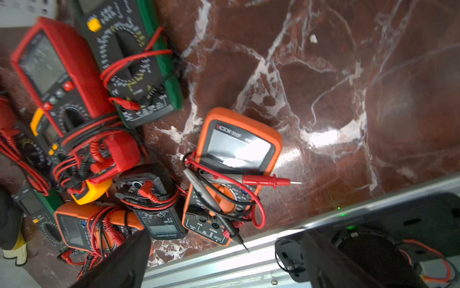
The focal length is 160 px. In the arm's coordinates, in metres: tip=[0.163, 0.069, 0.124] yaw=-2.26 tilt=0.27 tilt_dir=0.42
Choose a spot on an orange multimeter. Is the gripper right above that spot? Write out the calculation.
Orange multimeter: pixel (233, 169)
Going straight down, the gripper lands at: (244, 168)
Offset right in the picture ≈ -0.011 m
Offset up in the picture ≈ -0.003 m
Picture right, in the arm's axes = (cos(yaw), sin(yaw)) = (cos(-2.26), sin(-2.26)) = (-0.636, -0.772)
Picture up, in the arm's axes = (-sin(yaw), cos(yaw)) = (0.772, -0.636)
Move = offset right * picture right + offset up * picture up = -0.011 * (-0.636, -0.772) + (-0.003) * (0.772, -0.636) = (0.005, 0.010) m
Target = tip + move = (0.163, 0.069) + (0.005, 0.010) = (0.168, 0.079) m
Distance to move = sqrt(0.005^2 + 0.010^2) = 0.011 m
Lined up (within 0.02 m)? 0.011 < 0.02, so yes
